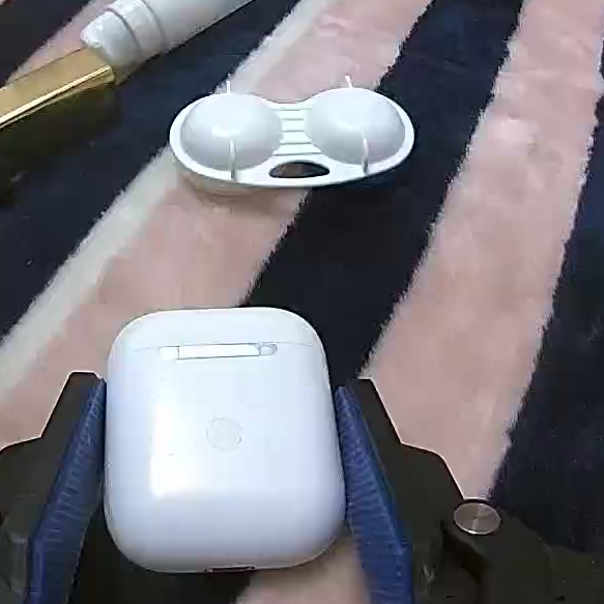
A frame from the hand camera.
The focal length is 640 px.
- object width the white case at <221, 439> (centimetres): 4
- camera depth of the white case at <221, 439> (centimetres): 10
